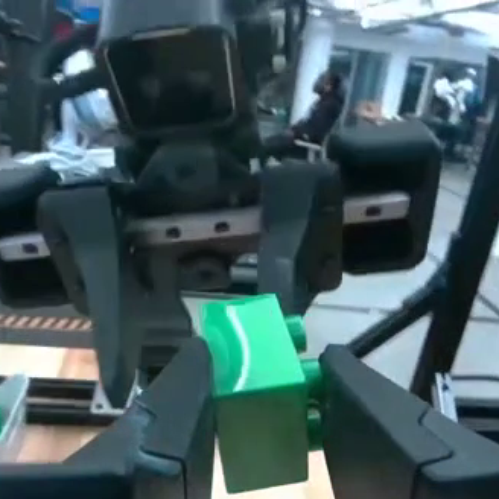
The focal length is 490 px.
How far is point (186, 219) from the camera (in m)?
0.198
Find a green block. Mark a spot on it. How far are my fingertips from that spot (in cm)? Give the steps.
Where the fingertips would meet: at (270, 364), depth ~ 11.0 cm
Green block: at (253, 387), depth ~ 9.4 cm
Forward = object depth - fingertip depth = 9.4 - 11.0 = -1.6 cm
Right of the fingertips ~ -0.5 cm
Down from the fingertips ~ 0.2 cm
Straight-line distance = sqrt(forward**2 + right**2 + down**2) = sqrt((-1.6)**2 + (-0.5)**2 + 0.2**2) = 1.7 cm
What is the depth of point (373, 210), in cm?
19.2
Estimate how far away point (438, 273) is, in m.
0.606
